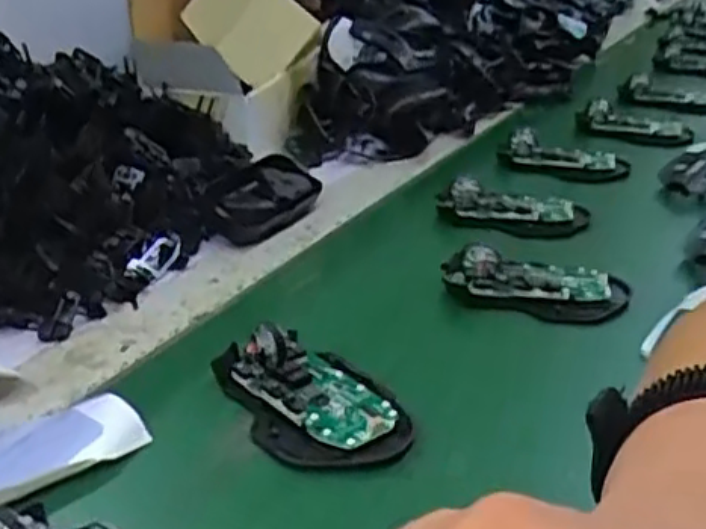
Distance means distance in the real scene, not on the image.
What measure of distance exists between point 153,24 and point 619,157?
1.448ft

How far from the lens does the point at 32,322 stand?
507mm

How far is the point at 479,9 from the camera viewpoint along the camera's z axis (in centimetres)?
119.9

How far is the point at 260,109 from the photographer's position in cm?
75.2

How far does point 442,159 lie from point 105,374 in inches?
16.89

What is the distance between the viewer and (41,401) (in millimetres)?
445

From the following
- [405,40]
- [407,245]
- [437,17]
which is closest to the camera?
[407,245]

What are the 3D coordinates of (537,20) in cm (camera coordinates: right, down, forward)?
(27.7, -36.6, 132.1)

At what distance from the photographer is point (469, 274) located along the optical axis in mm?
558

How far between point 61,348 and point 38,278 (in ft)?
0.186

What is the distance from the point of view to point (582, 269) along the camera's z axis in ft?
1.945

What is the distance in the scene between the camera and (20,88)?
0.619 metres

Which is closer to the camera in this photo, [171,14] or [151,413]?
[151,413]

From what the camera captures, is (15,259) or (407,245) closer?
(15,259)

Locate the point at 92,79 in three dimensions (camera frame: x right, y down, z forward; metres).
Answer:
(-0.205, -0.146, 0.695)

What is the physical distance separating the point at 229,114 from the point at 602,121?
1.374 ft

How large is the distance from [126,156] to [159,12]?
0.141 m

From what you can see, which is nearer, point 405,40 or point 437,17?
point 405,40

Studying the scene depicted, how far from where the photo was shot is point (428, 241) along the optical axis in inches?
25.45

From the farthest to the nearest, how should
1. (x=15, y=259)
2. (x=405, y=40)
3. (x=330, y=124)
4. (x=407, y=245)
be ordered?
1. (x=405, y=40)
2. (x=330, y=124)
3. (x=407, y=245)
4. (x=15, y=259)

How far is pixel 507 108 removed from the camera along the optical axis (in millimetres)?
1019

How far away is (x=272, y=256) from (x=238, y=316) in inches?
4.29

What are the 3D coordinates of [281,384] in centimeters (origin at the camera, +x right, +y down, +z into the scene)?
(-3.6, 6.0, 44.1)
